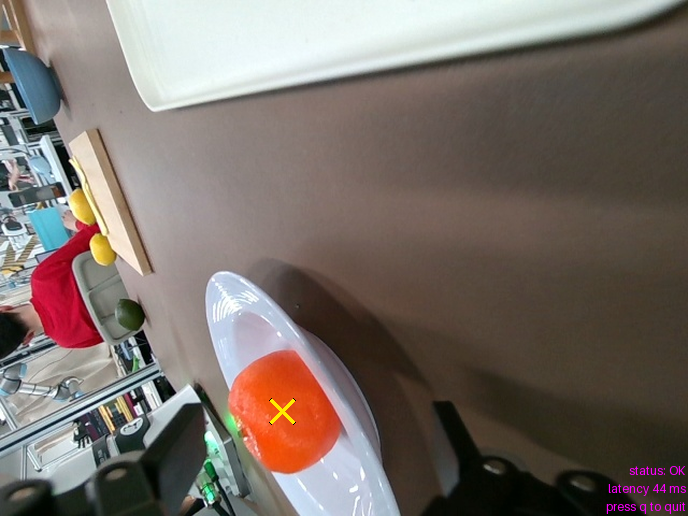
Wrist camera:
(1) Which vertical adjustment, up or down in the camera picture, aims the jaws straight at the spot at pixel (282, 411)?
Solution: down
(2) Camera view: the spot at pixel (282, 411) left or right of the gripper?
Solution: left
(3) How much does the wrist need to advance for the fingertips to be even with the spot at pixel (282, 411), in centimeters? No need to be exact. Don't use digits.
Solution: seven centimetres
